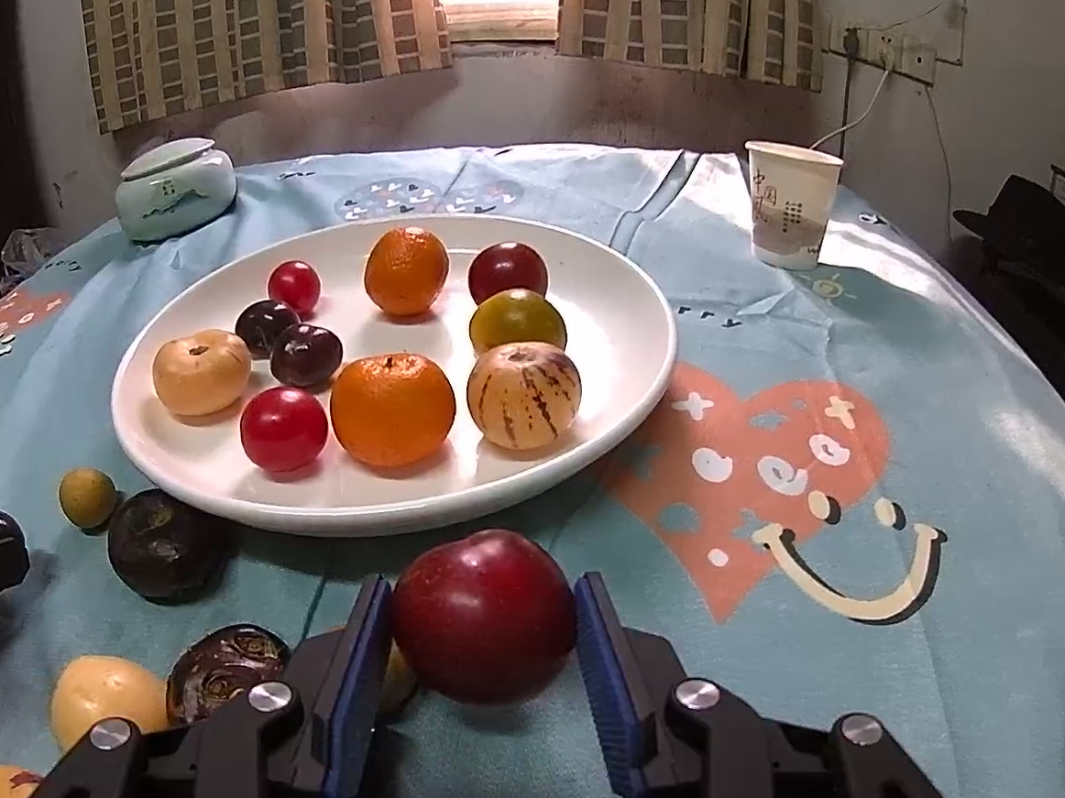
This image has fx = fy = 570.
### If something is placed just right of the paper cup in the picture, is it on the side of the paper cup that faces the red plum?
no

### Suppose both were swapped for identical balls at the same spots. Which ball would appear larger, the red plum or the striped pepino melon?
the red plum

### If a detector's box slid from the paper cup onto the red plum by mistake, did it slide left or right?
left

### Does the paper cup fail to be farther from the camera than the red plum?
no

